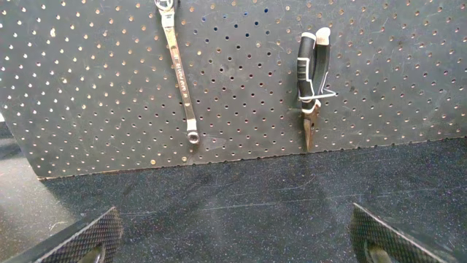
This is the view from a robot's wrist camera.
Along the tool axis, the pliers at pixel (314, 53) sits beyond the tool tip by 23.8 cm.
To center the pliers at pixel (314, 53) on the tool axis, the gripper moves 9.0 cm to the right and 3.1 cm up.
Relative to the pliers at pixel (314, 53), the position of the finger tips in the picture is lower.
